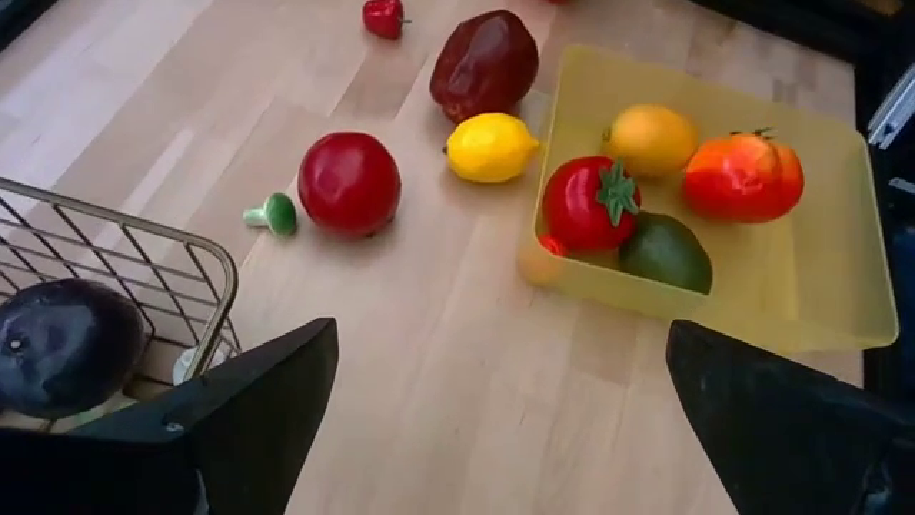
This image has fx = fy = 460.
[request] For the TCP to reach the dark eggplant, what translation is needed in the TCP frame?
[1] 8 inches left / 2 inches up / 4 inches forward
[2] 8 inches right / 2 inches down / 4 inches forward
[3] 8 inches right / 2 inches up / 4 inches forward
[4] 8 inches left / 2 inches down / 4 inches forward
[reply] 4
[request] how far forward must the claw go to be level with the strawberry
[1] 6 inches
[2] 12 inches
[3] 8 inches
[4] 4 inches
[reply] 3
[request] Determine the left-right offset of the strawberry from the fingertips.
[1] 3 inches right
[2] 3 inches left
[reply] 1
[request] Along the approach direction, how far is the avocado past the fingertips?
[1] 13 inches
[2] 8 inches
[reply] 2
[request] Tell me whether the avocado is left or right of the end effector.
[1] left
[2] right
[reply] 2
